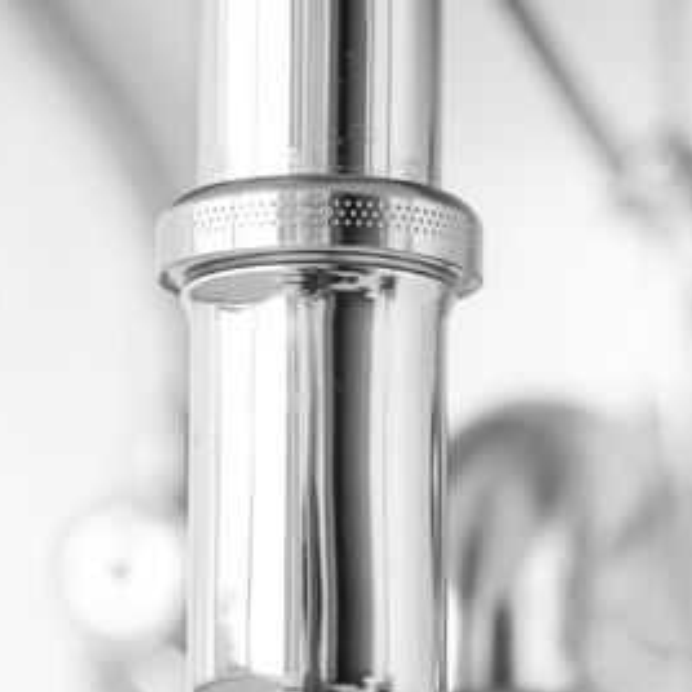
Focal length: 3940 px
The textured metal ring at (318,228) lies at roughly 551 mm from the camera.
The straight-line distance between the textured metal ring at (318,228) and the surface at (626,303) is 323 mm.
The surface at (478,559) has a depth from the camera of 669 mm.
The direct distance between the surface at (478,559) and the surface at (349,321) works out to 115 mm.
Checking the surface at (626,303) against the surface at (349,321), the one with less depth is the surface at (349,321).
The surface at (344,574) is at a depth of 559 mm.
